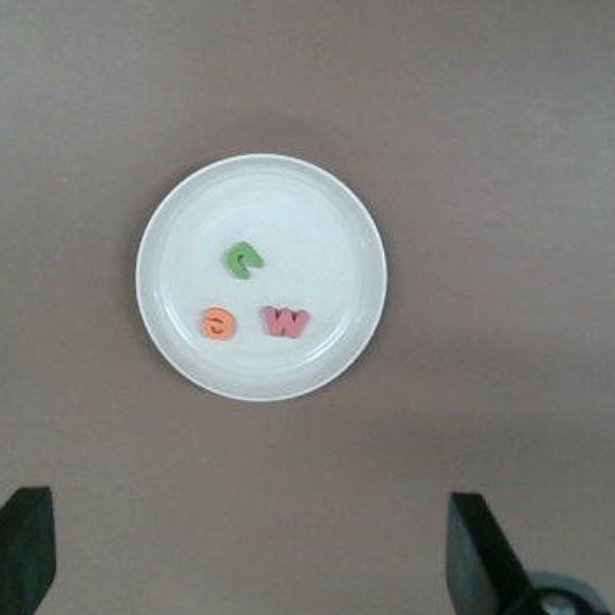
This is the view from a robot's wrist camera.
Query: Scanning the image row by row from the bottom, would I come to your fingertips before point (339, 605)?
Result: nope
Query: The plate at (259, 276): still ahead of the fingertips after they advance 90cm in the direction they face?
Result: nope
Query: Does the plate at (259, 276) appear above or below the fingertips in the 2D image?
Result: above
